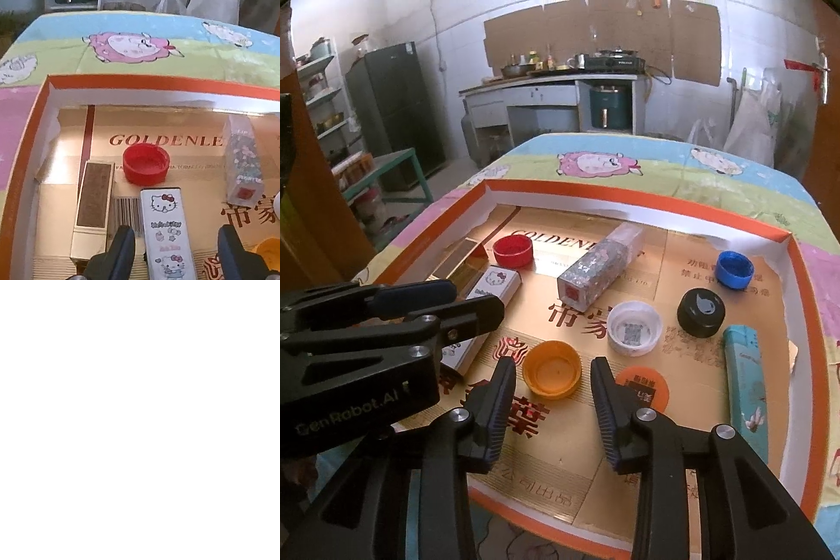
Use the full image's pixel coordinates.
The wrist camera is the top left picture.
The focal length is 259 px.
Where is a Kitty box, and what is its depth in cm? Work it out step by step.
Position in the image: (170, 250)
Endpoints: (146, 258), (192, 251)
Size in pixels = √((192 - 146)² + (258 - 251)²) = 47 px
Real size ≈ 2.4 cm
Depth = focal length × real size / size in pixels = 259 × 2.4 / 47 = 13.2 cm
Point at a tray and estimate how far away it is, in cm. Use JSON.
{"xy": [21, 191], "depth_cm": 12.9}
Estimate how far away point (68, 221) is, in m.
0.14
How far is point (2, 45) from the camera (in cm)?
121.8
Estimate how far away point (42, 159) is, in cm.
16.3
